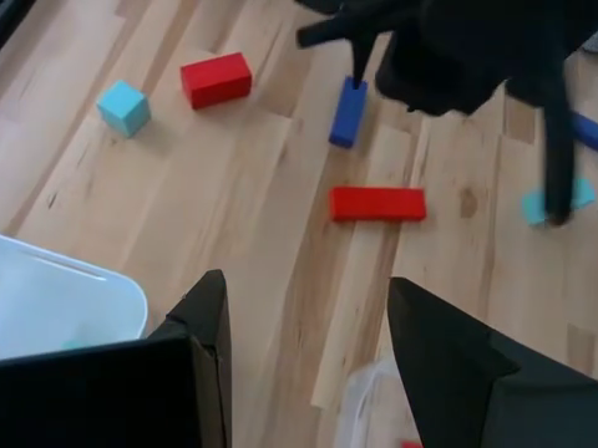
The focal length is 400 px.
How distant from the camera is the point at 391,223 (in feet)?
1.258

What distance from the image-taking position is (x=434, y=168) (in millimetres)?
412

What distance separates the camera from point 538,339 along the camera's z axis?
369 millimetres

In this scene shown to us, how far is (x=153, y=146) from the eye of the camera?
0.369m

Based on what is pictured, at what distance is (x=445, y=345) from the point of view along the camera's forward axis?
71mm

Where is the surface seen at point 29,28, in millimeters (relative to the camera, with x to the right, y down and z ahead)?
(-256, -186, 386)

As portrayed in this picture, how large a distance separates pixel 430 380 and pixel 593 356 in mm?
401

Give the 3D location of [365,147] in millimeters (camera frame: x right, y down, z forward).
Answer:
(67, -77, 406)

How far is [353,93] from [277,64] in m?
0.086

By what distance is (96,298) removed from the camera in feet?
1.042

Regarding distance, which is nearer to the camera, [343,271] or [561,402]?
[561,402]

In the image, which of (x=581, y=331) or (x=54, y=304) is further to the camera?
(x=581, y=331)

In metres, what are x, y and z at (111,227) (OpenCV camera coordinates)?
(-0.156, 0.003, 0.339)

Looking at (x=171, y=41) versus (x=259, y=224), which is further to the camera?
(x=171, y=41)

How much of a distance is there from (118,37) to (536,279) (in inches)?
18.70

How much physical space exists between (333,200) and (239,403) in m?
0.187

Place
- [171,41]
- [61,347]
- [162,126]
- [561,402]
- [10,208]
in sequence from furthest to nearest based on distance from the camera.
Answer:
[171,41]
[162,126]
[10,208]
[61,347]
[561,402]

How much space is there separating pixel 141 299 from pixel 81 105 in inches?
8.48

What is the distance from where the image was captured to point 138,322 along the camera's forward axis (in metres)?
0.316

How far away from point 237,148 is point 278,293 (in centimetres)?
14.1

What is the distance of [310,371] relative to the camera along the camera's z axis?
327 mm

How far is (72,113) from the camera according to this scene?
36.6 centimetres

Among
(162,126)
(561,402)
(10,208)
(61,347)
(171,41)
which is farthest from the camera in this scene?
(171,41)
